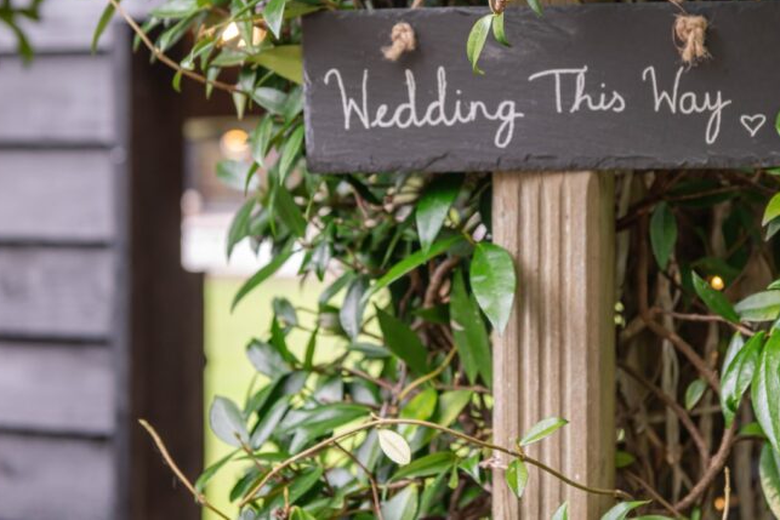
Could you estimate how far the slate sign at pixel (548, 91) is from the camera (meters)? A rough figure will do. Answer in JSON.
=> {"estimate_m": 1.13}
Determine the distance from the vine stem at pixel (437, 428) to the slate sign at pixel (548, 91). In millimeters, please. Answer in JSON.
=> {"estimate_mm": 224}
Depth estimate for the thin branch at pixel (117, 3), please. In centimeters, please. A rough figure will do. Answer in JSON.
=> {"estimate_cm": 124}
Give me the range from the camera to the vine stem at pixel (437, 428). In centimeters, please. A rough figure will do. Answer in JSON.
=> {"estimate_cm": 109}
